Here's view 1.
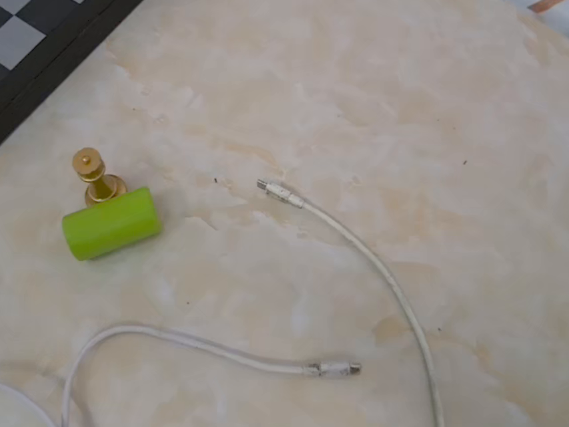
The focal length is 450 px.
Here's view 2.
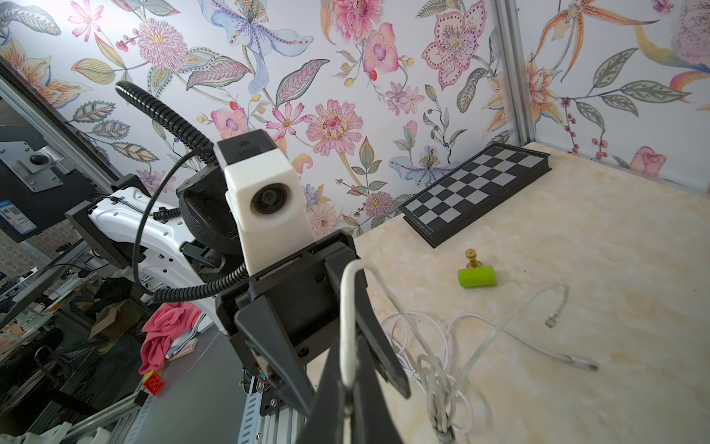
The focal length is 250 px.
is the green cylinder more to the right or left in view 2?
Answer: right
